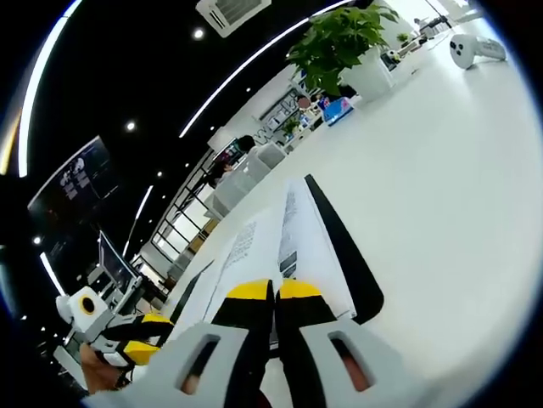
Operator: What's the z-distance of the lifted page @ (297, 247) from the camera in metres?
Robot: 0.170 m.
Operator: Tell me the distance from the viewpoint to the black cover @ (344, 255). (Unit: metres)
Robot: 0.117 m.
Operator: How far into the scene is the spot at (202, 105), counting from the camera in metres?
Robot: 3.230 m.
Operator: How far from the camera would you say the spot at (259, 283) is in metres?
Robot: 0.101 m.
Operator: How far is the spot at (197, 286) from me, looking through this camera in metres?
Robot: 0.382 m.
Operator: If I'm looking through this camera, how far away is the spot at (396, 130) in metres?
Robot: 0.180 m.
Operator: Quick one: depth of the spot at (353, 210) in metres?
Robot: 0.151 m.
